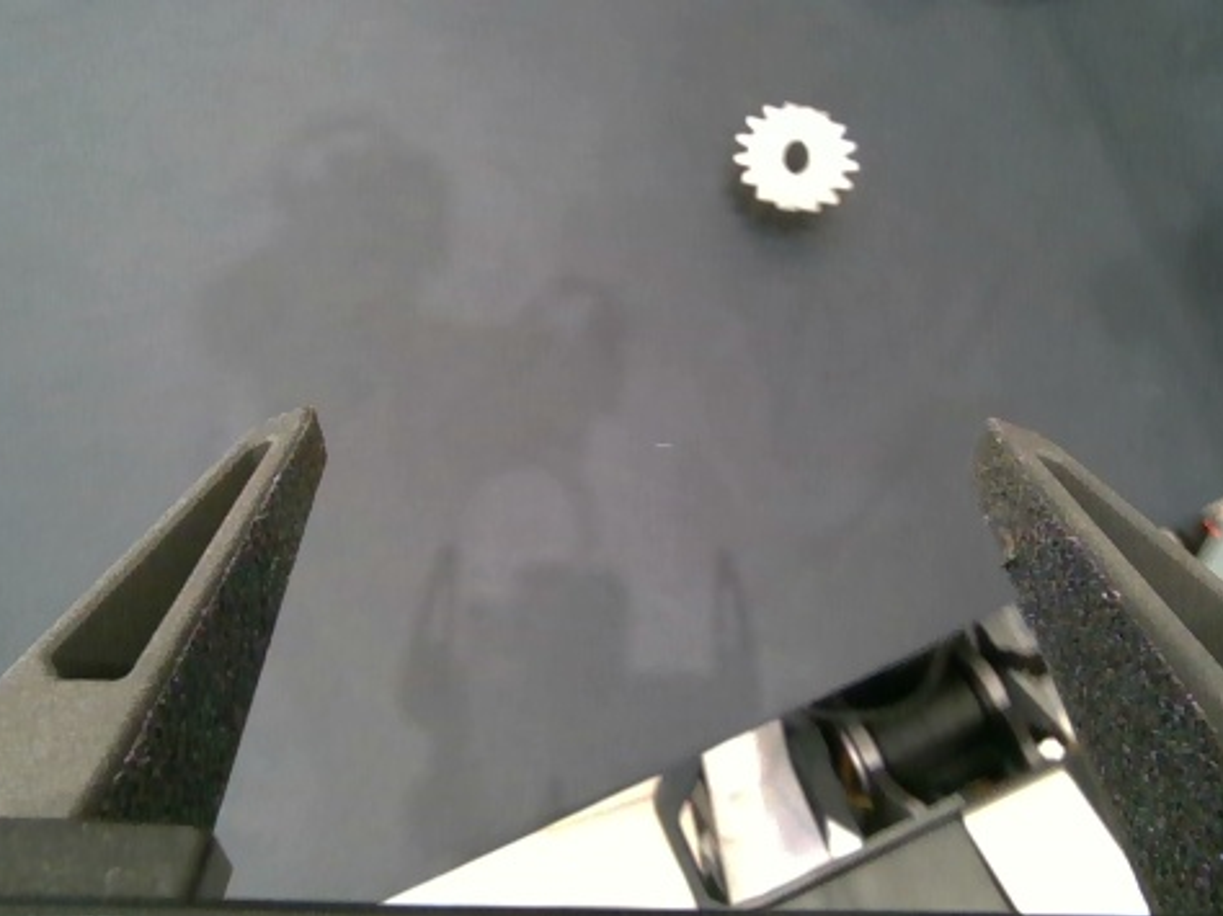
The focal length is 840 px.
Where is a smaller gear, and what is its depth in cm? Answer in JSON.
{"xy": [798, 145], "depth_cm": 32.5}
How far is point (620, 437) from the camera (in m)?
0.332
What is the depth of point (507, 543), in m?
0.326
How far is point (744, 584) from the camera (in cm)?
33.0
